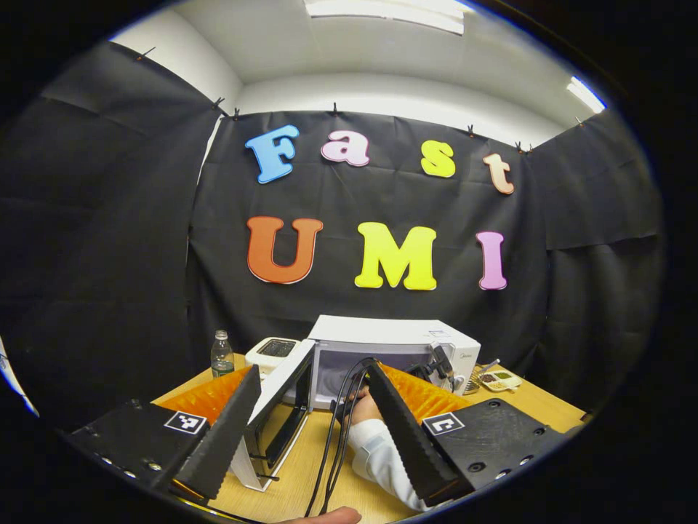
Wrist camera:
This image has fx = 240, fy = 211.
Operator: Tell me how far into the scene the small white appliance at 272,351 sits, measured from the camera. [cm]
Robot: About 51.1 cm
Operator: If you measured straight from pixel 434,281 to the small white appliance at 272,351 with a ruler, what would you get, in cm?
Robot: About 67.9 cm
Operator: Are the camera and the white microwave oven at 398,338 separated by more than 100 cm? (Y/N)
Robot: N
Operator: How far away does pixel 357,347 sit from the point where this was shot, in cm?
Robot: About 44.0 cm
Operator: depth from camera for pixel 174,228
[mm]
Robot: About 698 mm
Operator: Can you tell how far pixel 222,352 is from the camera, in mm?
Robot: About 446 mm
